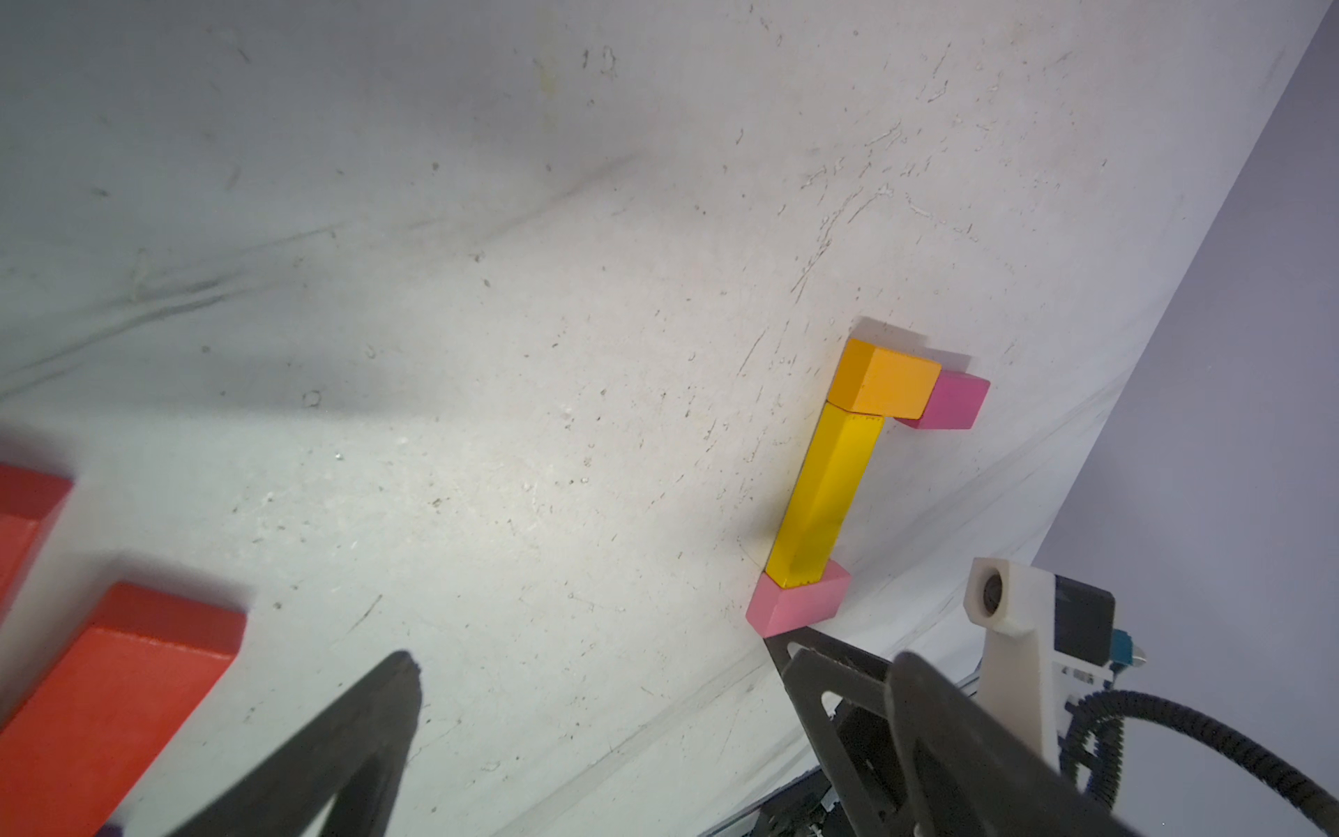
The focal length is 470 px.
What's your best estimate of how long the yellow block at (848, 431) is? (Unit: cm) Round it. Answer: 9 cm end to end.
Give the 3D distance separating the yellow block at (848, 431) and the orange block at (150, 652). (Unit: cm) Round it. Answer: Around 24 cm.
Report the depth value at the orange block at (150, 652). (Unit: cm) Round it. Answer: 11 cm or so.
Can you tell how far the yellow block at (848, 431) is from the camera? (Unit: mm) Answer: About 217 mm.
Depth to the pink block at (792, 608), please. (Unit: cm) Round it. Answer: Maybe 25 cm.
